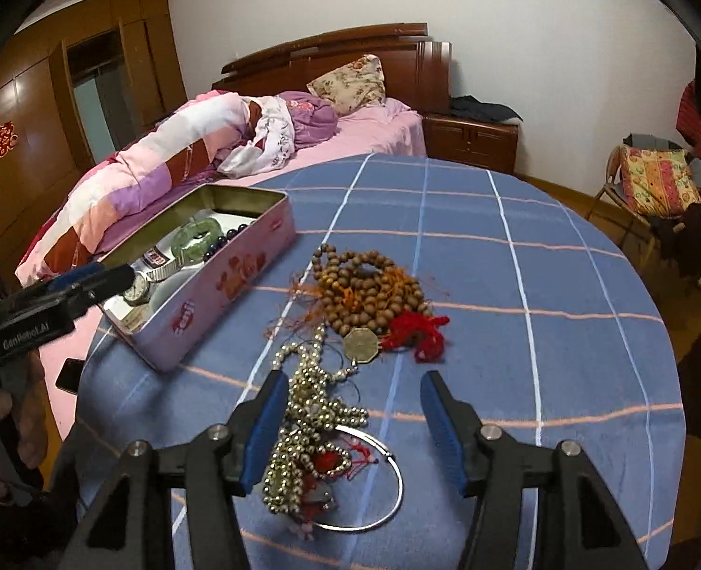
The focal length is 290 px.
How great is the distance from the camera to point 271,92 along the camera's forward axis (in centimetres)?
176.0

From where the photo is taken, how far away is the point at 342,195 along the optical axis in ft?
1.118

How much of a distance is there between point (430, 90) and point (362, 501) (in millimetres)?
1789

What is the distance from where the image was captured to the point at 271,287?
0.242 m

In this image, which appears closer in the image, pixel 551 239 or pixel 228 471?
pixel 228 471

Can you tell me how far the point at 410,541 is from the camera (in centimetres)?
9.4

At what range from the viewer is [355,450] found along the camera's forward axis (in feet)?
0.444

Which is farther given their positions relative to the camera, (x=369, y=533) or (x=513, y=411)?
(x=513, y=411)

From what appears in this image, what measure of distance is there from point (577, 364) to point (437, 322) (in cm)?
10.8

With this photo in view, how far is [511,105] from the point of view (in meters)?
1.348

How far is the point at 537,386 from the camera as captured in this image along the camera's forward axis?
0.144m

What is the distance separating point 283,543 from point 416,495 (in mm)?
72

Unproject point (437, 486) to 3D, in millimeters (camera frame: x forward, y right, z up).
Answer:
(114, 44, -100)

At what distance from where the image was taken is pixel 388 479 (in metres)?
0.121

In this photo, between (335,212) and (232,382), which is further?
(335,212)

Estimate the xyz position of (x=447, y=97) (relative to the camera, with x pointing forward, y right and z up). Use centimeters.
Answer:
(132.2, 54.6, 107.4)

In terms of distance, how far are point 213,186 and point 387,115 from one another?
1.319 meters

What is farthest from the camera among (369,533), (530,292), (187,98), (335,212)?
(187,98)

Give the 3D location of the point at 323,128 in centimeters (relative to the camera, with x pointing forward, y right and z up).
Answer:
(109.2, -11.3, 66.4)

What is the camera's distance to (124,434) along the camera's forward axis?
0.447 ft

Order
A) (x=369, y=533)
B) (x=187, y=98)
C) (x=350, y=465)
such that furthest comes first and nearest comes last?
(x=187, y=98)
(x=350, y=465)
(x=369, y=533)

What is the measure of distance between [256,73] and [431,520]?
2568 millimetres

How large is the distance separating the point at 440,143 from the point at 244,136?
1.036 m
